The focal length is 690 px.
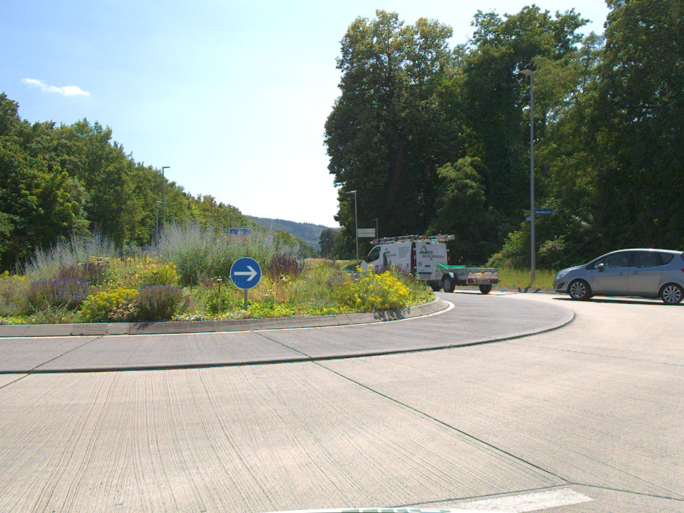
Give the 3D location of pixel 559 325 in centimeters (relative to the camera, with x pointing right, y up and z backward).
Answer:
(403, -122, -1272)

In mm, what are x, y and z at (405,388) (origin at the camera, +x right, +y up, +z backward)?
(690, -1369, -7480)

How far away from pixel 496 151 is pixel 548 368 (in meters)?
52.2

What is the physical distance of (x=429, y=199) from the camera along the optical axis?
196 ft

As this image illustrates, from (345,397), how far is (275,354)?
2.40 metres

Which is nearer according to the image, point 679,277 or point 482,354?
point 482,354

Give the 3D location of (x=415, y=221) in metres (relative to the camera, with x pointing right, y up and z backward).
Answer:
(6.36, 2.84, -59.18)

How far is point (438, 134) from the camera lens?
191 ft

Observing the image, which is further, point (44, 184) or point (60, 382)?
point (44, 184)

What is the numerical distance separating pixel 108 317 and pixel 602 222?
32648 mm

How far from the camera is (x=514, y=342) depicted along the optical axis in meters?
10.8

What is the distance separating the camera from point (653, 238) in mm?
35542

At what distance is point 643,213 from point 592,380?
30545 mm

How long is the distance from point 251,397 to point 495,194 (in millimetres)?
54272

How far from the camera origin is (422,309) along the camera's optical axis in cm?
1487

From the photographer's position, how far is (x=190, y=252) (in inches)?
642

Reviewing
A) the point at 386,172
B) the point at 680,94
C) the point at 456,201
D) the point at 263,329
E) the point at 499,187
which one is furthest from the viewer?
the point at 386,172

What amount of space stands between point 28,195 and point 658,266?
51.1 m

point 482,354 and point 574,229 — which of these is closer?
point 482,354

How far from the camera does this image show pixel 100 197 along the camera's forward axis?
7143 centimetres

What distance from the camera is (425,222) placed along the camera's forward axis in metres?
60.2

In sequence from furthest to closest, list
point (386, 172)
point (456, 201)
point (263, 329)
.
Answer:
point (386, 172) > point (456, 201) > point (263, 329)

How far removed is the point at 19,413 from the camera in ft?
21.3
